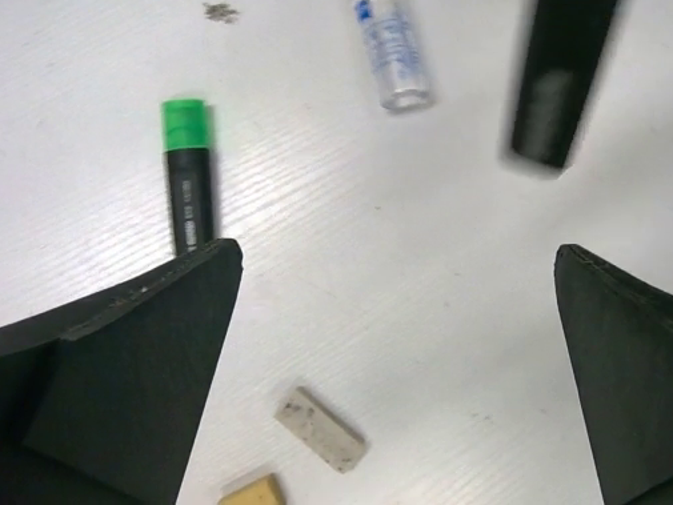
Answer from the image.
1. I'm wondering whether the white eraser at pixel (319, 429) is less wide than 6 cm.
yes
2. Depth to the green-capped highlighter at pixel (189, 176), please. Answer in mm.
I'd say 317 mm.
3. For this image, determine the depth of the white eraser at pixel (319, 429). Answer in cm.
Looks like 30.5 cm.
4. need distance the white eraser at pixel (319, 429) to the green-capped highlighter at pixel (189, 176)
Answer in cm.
17.0 cm or so.
